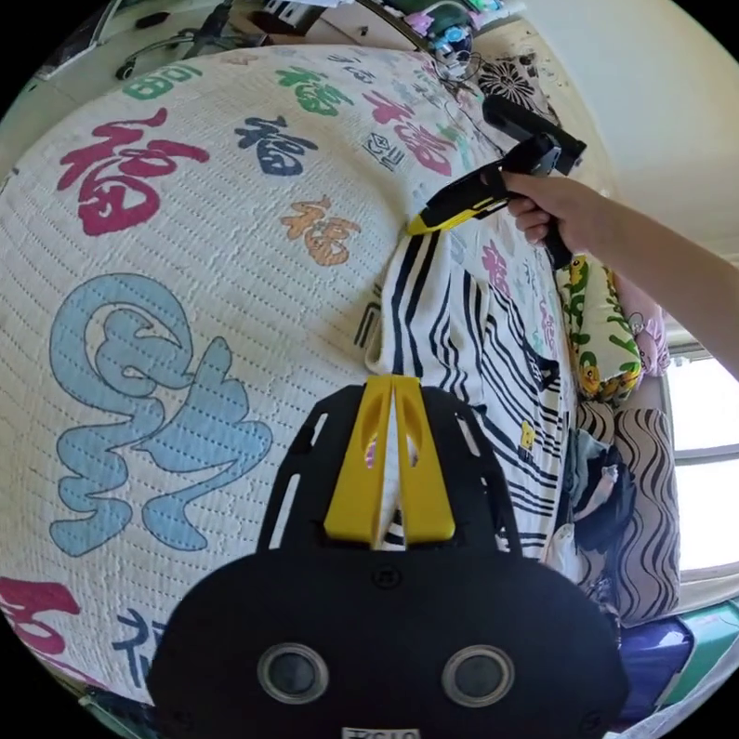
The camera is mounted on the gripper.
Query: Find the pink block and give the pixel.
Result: not visible
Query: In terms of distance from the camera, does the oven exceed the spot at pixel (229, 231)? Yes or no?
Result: not found
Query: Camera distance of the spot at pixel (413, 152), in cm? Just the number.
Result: 28
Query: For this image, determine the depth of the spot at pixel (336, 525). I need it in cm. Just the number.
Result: 6
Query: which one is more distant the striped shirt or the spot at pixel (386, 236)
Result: striped shirt
